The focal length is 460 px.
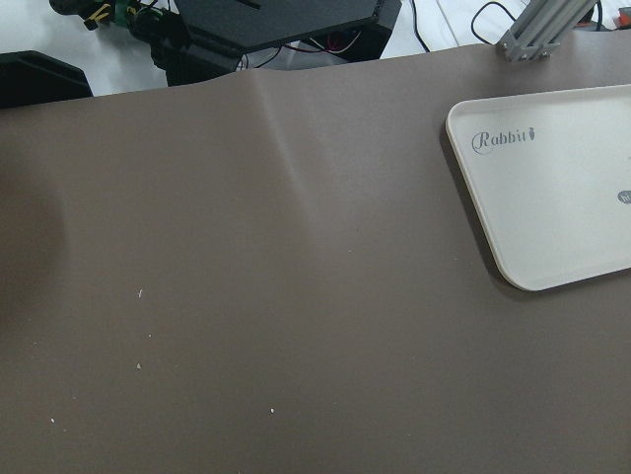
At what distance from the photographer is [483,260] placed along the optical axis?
467 mm

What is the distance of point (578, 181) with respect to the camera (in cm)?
52.3

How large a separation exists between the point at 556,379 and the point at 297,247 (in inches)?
10.97

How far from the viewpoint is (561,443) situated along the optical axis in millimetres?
418

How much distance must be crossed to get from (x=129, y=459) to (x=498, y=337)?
339mm

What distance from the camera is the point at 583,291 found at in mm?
477

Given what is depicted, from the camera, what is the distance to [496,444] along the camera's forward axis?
0.406 metres

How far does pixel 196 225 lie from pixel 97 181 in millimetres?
99

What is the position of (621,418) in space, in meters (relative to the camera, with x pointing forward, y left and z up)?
(0.438, -0.294, -0.171)

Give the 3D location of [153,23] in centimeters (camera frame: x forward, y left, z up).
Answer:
(52.8, 18.7, 24.9)

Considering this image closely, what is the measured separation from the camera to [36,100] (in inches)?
17.24

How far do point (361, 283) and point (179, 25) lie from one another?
1.113 feet

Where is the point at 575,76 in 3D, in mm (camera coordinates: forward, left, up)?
(583, -331, 208)

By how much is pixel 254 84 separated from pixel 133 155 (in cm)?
14.6

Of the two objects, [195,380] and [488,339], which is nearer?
[195,380]

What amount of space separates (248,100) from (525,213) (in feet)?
1.044

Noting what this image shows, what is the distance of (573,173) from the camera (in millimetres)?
525

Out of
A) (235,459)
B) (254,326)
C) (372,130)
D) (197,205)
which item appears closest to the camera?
(235,459)

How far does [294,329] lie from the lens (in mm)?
407

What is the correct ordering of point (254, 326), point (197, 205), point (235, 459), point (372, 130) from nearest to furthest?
point (235, 459) → point (254, 326) → point (197, 205) → point (372, 130)

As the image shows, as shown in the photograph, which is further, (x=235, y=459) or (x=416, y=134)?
(x=416, y=134)

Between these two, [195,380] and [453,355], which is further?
[453,355]

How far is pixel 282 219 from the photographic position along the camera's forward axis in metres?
0.440
